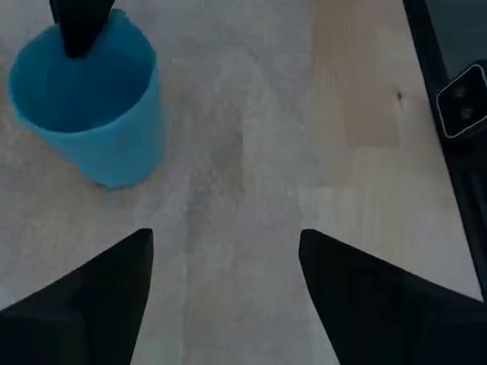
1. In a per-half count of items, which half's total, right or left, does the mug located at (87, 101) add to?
Left
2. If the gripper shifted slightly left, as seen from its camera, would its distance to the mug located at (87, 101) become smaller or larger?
Smaller
